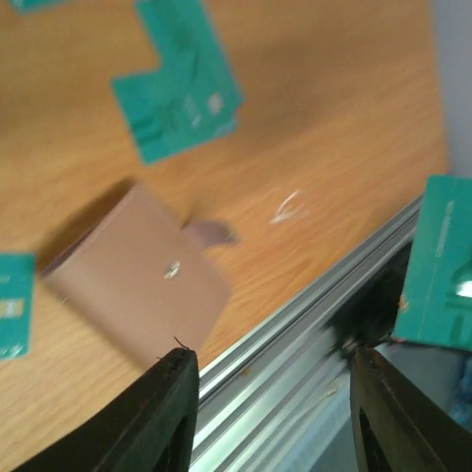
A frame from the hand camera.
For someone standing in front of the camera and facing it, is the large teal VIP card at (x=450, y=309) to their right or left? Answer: Left.
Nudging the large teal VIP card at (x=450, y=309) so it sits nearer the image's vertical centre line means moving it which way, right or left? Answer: Left.
